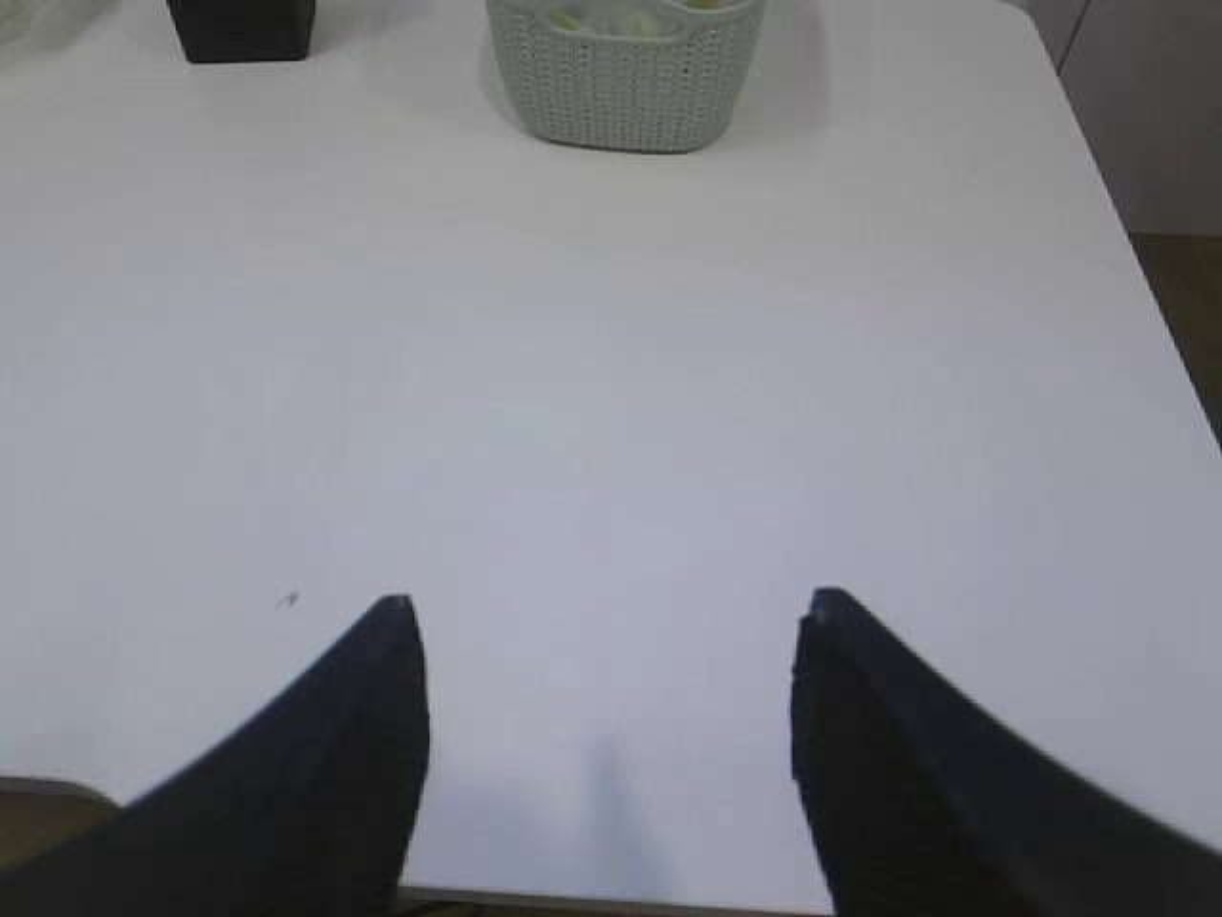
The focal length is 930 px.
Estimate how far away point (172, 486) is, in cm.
39.1
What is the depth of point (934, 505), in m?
0.391
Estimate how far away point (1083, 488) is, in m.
0.398
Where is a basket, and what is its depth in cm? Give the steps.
Position in the image: (583, 90)
Endpoints: (503, 76), (743, 76)
Size in pixels = 743 - 503 = 240 px
Physical size: about 13.1 cm
Distance = focal length * physical size / size in pixels = 930 * 13.1 / 240 = 50.8 cm
